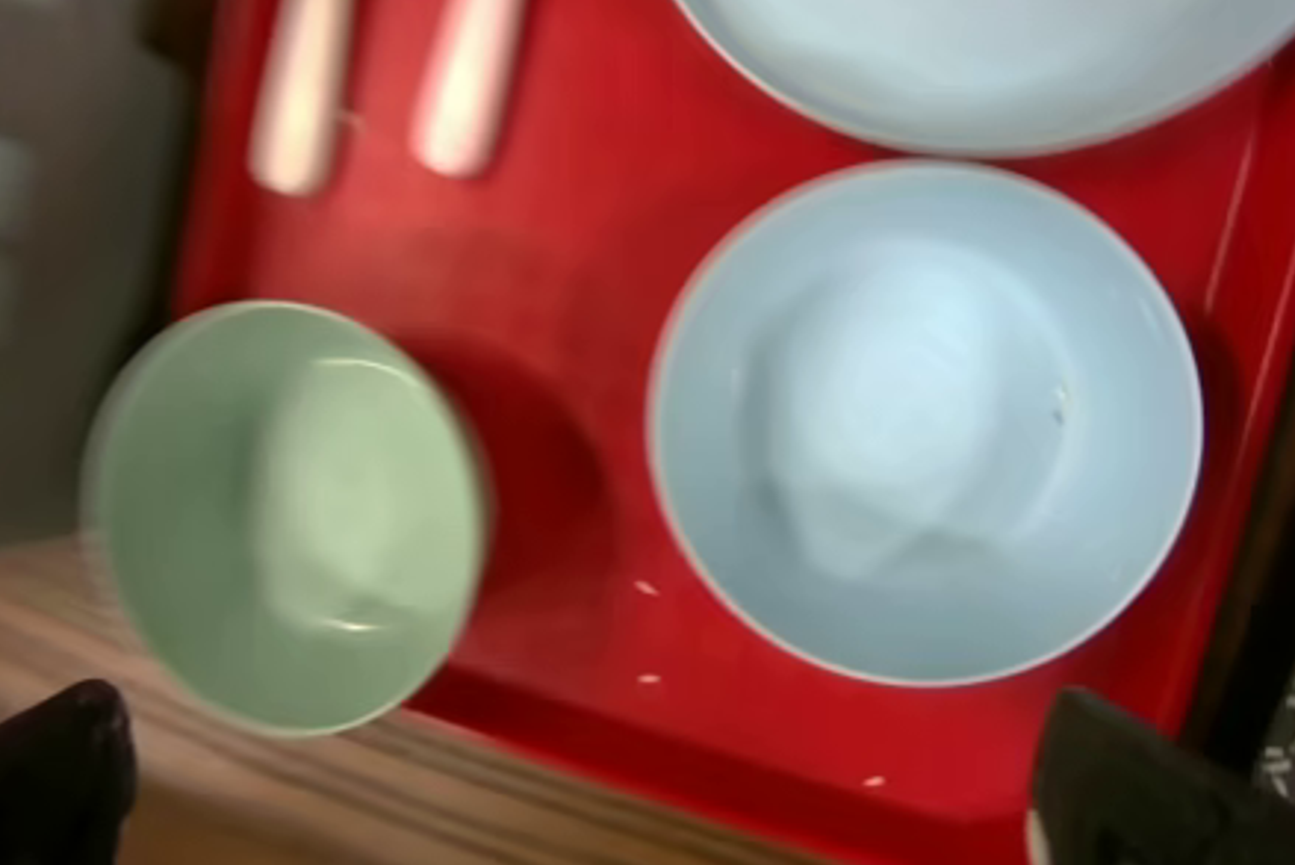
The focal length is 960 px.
Operator: How broad is the bowl at [927, 379], in centimetres?
Robot: Roughly 12.0 centimeters
